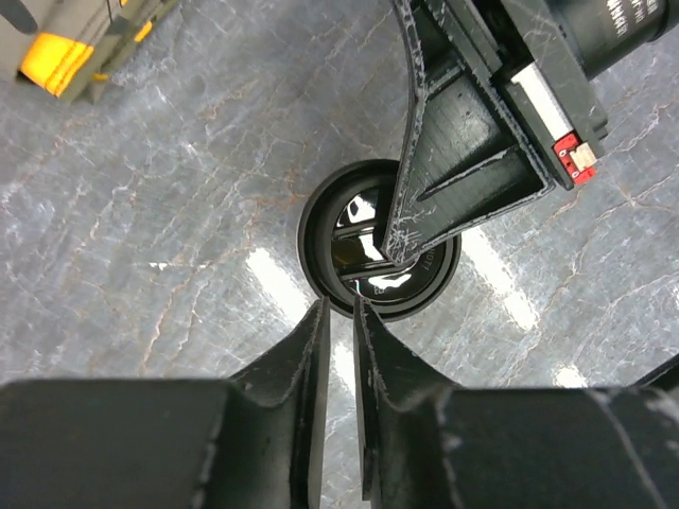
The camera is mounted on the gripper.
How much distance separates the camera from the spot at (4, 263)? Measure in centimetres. 31.1
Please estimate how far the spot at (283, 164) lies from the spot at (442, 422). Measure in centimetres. 28.9
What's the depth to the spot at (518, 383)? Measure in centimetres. 34.9
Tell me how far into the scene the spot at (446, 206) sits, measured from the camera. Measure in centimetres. 18.8
